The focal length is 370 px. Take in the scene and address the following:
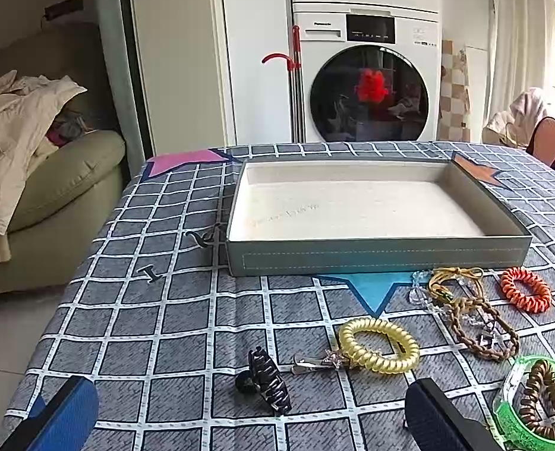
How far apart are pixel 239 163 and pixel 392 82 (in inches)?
41.81

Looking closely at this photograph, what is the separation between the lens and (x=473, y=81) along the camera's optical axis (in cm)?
145.1

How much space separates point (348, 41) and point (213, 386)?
139.2 centimetres

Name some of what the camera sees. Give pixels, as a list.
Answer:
- yellow coil tie (376, 346)

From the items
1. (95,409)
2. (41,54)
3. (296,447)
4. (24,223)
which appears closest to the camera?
(95,409)

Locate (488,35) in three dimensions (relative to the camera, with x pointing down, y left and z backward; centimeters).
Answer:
(-93.1, -100.4, -136.2)

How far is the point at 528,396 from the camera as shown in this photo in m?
0.17

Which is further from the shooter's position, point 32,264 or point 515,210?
point 32,264

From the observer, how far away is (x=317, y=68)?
1337 mm

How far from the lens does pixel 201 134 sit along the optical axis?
1.20 metres

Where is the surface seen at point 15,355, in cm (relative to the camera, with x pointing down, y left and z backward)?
(39.1, 83.6, -89.6)

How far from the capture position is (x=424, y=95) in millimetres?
1382

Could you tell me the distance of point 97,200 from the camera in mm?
984

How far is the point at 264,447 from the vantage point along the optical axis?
173 mm

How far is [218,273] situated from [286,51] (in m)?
1.26

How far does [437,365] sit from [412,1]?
4.773 feet

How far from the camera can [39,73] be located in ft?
3.82
